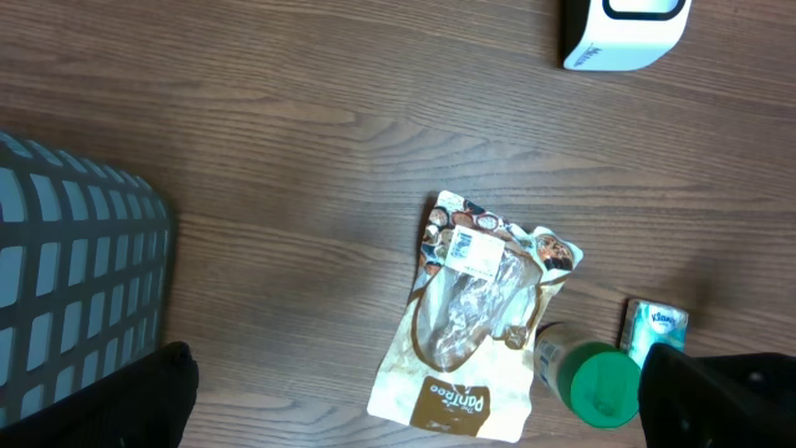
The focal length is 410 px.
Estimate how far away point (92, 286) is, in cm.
23.4
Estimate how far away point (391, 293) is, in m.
0.397
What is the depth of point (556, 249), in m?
0.377
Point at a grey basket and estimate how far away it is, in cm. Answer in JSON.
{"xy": [87, 223], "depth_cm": 22.1}
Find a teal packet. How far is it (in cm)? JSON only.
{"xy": [656, 321], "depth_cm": 39.0}
